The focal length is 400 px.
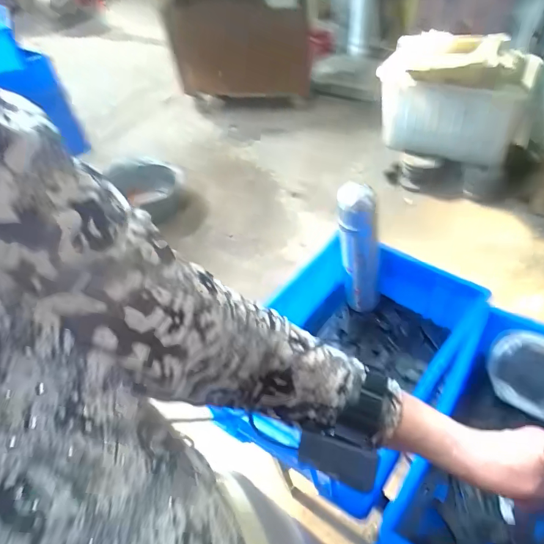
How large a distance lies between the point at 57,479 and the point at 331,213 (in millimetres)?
2137

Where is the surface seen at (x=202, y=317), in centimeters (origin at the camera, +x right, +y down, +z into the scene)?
(-3.8, 2.8, 24.2)

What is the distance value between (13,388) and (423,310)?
2.284 feet

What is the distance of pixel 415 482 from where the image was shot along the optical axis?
0.53 meters

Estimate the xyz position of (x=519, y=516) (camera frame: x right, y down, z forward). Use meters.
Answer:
(0.338, 0.335, 0.461)

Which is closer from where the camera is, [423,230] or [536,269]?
[536,269]

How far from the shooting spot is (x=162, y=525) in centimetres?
15.2

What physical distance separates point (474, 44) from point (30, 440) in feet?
8.07

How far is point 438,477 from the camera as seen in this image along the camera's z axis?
0.52 m

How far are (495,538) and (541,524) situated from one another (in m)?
0.07

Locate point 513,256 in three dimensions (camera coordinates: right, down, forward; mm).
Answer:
(1104, -71, 1675)

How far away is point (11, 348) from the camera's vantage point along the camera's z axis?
0.446ft

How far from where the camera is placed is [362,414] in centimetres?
31.4

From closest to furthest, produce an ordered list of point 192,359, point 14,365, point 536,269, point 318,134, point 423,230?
point 14,365 → point 192,359 → point 536,269 → point 423,230 → point 318,134

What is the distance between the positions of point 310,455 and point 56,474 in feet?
0.76

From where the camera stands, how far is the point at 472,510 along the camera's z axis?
0.48 m

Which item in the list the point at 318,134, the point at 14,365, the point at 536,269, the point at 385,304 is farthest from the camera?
the point at 318,134

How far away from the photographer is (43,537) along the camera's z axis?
125 mm

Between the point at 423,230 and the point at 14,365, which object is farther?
the point at 423,230

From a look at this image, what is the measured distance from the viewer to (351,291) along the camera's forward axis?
0.73m

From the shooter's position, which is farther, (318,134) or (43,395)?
(318,134)

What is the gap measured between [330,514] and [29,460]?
45.02 inches

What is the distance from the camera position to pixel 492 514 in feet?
1.53
